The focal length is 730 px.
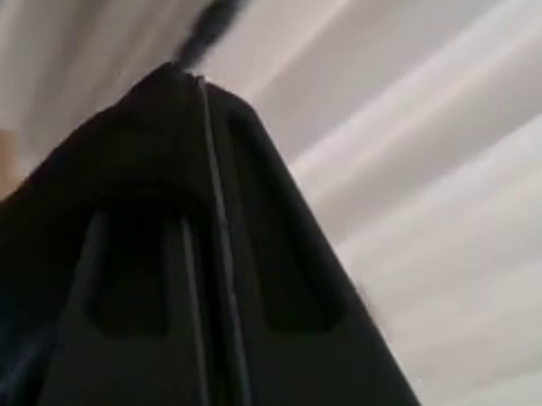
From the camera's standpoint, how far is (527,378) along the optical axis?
1388 mm

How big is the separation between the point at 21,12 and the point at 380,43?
1.953 feet

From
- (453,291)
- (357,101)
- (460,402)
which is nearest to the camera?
(357,101)

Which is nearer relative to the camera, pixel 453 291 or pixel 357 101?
pixel 357 101

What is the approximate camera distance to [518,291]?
125.7 cm

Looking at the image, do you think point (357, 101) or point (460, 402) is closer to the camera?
point (357, 101)

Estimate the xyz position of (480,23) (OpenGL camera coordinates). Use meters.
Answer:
(0.249, 0.219, -0.930)

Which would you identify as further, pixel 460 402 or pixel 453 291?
pixel 460 402

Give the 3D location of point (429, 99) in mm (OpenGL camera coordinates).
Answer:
(214, 146, -1067)

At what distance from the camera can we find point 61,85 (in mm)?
1259

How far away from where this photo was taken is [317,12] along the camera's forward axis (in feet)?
3.484

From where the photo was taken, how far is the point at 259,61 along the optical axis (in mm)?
1138

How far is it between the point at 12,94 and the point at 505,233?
918 mm

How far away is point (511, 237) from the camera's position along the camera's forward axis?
3.893 ft

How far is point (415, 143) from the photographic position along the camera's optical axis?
1.138 m

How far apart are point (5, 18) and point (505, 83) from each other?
78.6cm

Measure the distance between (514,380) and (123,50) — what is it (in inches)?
35.19

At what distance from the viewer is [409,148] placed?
114.7 centimetres

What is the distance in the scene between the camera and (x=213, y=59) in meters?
1.076

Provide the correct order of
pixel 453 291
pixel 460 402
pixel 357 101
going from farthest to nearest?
pixel 460 402 > pixel 453 291 > pixel 357 101

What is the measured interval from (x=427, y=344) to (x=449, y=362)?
53 mm

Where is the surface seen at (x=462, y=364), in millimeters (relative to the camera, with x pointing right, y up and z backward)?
(337, -290, -1443)

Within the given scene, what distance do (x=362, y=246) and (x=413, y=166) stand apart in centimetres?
21.0
